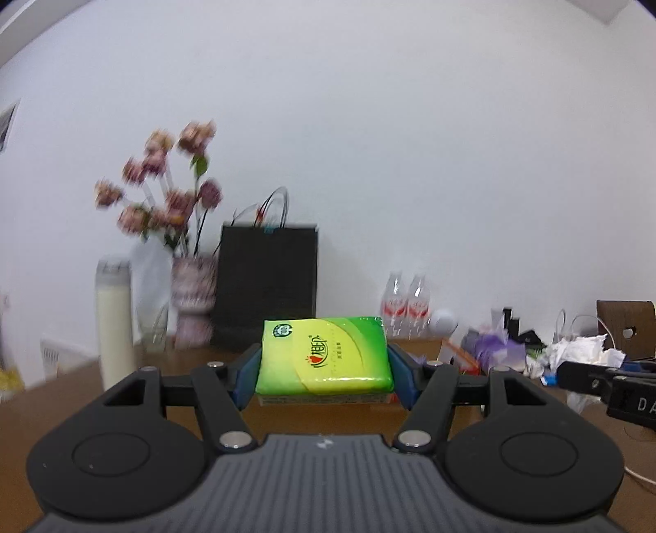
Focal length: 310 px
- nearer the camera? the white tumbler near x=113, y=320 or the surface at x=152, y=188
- The closer one is the white tumbler near x=113, y=320.
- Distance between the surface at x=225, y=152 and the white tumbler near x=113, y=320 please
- It comes to 644 millimeters.
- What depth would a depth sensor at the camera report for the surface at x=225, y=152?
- It's 842 millimeters away.
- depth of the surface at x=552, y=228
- Roughly 807 millimeters.
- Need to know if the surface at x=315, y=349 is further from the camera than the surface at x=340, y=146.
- no
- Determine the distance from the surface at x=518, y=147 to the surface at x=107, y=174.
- Approximately 1425 millimeters.
